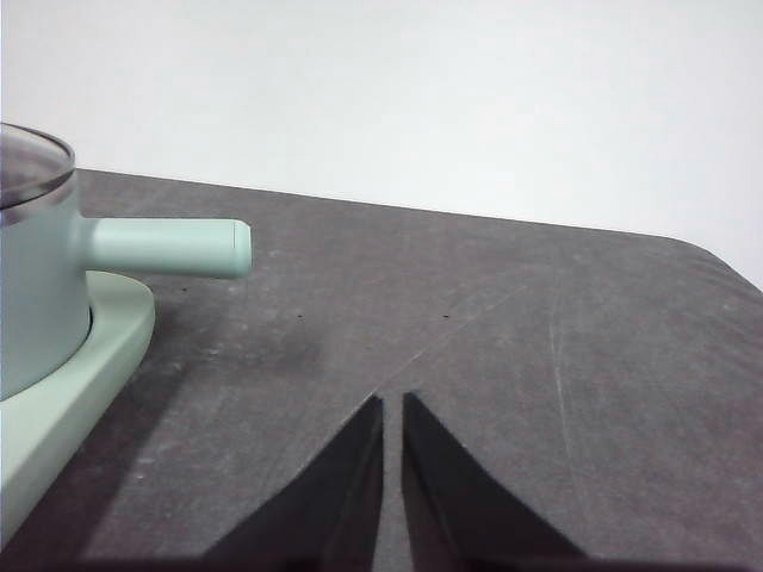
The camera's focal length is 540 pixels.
From the tips of the fingers, how far is it to the steamer at (x=36, y=274) (millimetres)? Tell me briefly. Answer: Estimated at 198 mm.
